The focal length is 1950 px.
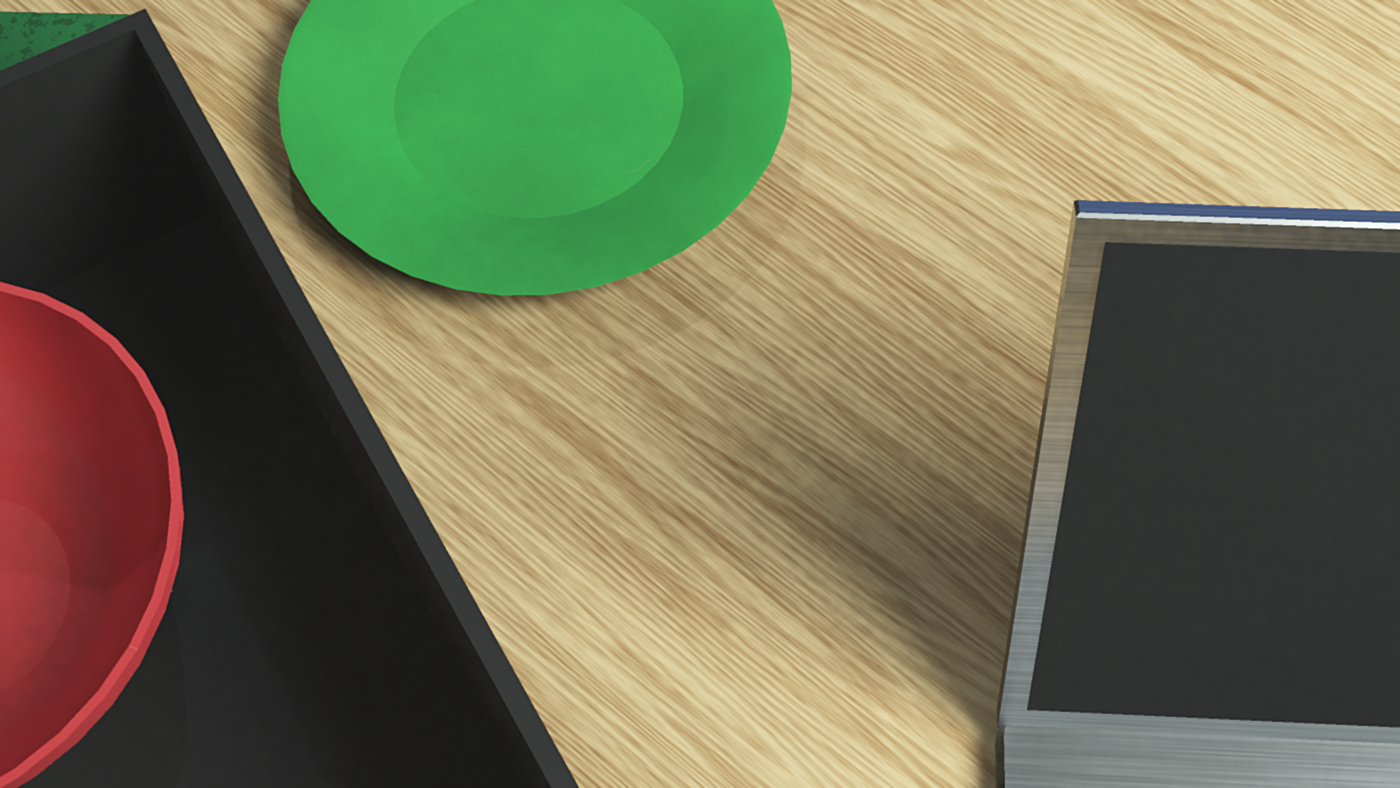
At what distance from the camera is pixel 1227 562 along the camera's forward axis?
0.62m

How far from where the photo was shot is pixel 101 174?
75.2 cm

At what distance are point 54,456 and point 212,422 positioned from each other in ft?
0.33

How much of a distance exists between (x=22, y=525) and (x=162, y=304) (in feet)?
0.49

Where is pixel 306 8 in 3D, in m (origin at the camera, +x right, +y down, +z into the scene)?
(-0.168, -0.165, 0.835)

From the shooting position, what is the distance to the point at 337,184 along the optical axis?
0.79 meters

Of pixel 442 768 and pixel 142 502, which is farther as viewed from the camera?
pixel 442 768

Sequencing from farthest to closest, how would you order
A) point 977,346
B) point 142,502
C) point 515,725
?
point 977,346 > point 142,502 > point 515,725

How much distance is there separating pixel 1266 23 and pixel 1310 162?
0.242ft

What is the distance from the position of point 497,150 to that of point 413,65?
0.06 m

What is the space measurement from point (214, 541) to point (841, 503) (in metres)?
0.24

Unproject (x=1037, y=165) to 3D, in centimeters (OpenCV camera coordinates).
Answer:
(14.0, -9.5, 80.9)

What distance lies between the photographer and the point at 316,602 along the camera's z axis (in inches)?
28.30

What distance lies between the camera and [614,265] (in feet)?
2.53

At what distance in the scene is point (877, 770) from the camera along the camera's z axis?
686 millimetres

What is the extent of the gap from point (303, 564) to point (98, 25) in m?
0.25

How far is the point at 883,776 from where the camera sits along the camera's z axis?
685 mm

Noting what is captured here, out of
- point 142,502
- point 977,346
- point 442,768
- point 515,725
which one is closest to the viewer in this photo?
point 515,725

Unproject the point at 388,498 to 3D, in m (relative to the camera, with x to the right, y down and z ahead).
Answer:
(-0.100, 0.034, 0.627)

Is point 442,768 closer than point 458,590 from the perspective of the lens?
No

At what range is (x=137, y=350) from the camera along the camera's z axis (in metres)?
0.77

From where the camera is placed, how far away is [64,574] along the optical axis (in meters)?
0.65
